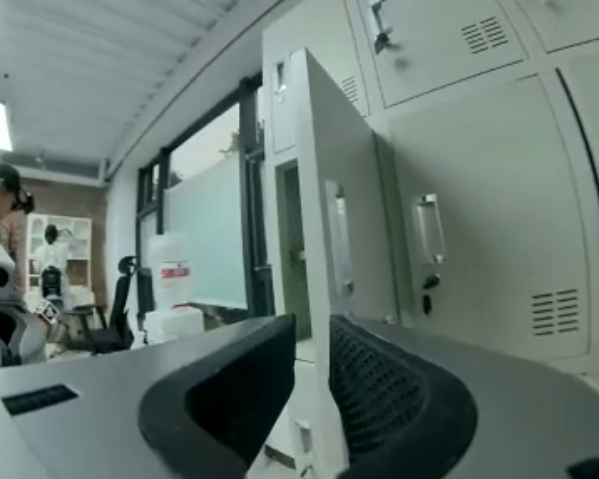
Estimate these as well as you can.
Estimate how far from the lens the spot at pixel (424, 265) is.
a: 62.3 inches
b: 14.8 inches
c: 23.9 inches
d: 38.6 inches
-> b: 14.8 inches
Which has the larger distance to the camera, the spot at pixel (348, 303) or the spot at pixel (455, 97)?
a: the spot at pixel (455, 97)
b: the spot at pixel (348, 303)
-> a: the spot at pixel (455, 97)
Camera-to-spot at pixel (342, 310) range?
a: 18.5 inches
b: 8.5 inches
-> b: 8.5 inches
